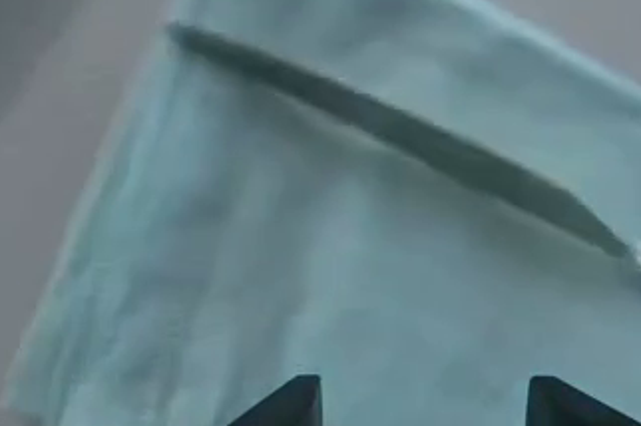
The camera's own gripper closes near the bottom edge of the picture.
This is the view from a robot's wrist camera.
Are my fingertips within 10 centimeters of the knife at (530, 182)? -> Yes
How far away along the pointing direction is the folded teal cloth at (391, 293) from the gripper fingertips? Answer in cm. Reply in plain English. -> About 3.5 centimeters.
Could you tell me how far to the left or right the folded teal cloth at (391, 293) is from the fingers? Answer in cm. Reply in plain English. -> 0.7 centimeters left, roughly.
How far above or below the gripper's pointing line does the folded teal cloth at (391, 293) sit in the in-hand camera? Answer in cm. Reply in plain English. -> Shift 0.9 centimeters up to line up.
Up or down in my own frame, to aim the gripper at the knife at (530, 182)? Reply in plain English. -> Shift up.
